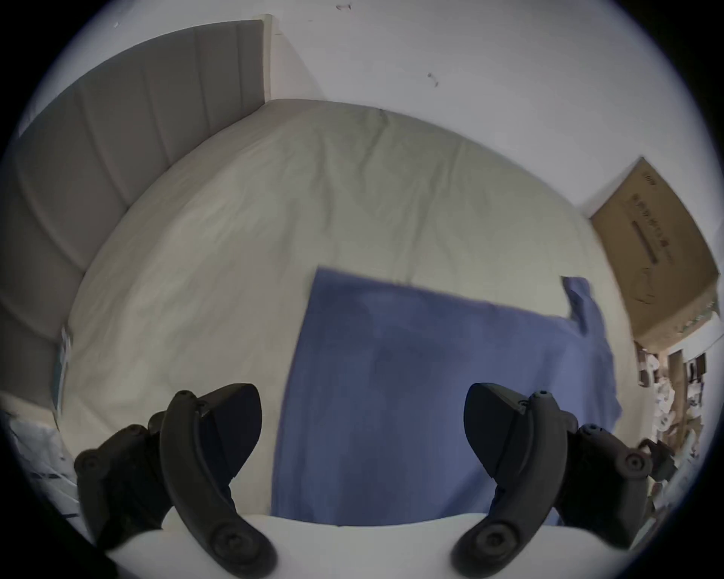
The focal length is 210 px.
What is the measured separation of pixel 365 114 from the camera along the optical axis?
19.57 inches

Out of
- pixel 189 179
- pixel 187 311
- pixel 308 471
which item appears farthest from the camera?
pixel 189 179

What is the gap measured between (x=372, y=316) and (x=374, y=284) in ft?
0.12

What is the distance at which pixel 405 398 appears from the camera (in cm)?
18.3

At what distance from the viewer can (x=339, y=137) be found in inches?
15.38

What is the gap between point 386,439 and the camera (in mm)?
163

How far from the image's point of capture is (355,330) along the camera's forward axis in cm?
20.7

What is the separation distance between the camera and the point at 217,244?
22.8cm

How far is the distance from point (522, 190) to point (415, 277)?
0.51 meters

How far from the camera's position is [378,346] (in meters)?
0.20

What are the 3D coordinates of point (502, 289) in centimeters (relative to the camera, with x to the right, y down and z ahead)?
(19.8, -0.1, 26.3)

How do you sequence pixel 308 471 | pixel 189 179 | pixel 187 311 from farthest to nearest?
pixel 189 179 > pixel 187 311 > pixel 308 471

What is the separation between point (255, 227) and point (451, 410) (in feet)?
1.02

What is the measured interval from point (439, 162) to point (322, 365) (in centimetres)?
46.4

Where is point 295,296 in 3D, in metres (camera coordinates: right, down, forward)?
(-0.069, 0.006, 0.213)

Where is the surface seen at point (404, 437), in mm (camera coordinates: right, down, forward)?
(39, 136, 165)

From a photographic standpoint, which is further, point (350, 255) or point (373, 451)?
point (350, 255)

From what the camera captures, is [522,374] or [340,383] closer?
[340,383]

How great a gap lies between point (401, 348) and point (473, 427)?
129 millimetres

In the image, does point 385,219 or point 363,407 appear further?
point 385,219

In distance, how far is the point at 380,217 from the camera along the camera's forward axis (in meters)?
0.28

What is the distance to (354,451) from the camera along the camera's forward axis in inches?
6.07

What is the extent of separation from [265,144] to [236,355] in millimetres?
411
